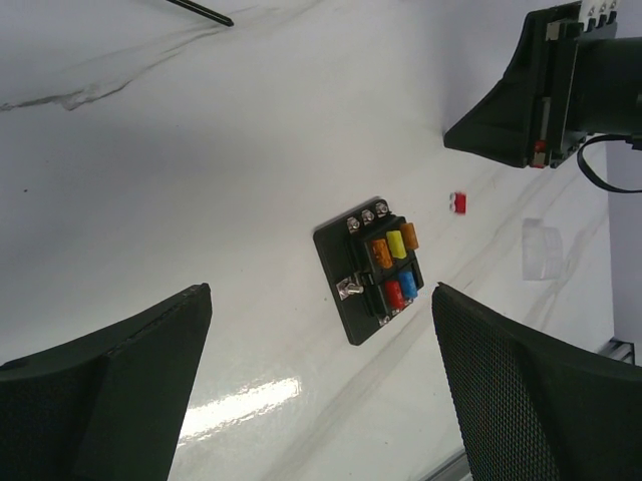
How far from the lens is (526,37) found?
0.247 m

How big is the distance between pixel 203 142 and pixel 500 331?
171 mm

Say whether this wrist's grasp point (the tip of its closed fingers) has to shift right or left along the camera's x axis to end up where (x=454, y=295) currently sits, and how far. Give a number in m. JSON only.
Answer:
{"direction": "right", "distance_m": 0.051}

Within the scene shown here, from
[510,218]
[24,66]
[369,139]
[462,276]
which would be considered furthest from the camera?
[510,218]

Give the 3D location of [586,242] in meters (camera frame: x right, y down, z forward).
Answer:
(0.371, 0.000, 0.544)

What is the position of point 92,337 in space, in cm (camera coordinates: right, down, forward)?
(-5.5, 2.3, 9.3)

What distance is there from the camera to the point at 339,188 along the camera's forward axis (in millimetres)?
264

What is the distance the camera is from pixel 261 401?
0.226 meters

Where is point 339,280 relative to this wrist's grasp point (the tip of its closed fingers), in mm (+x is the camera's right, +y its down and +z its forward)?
(18, 7, 106)

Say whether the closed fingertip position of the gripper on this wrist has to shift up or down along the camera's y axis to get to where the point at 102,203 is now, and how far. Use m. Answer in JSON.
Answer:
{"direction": "up", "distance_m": 0.035}

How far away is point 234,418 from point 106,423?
148 millimetres

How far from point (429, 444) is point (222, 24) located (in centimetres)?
33.9

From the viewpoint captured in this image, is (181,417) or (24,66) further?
(24,66)

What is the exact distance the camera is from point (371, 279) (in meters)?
0.257

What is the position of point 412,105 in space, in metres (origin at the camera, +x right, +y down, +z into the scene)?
(0.073, -0.109, 0.313)

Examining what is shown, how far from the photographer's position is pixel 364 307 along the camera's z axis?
0.878 feet

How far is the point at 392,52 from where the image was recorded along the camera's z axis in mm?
300

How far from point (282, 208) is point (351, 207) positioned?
56mm

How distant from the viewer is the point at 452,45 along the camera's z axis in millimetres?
349

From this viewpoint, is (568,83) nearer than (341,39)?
Yes

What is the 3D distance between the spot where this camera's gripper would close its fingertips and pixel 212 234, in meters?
0.082

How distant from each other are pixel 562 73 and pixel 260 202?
198mm

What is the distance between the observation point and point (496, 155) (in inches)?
11.98

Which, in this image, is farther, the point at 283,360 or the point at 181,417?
the point at 283,360

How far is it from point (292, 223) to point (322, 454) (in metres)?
0.151

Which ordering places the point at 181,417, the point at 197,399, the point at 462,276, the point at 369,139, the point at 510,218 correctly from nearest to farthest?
the point at 181,417, the point at 197,399, the point at 369,139, the point at 462,276, the point at 510,218

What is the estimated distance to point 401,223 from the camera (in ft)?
0.888
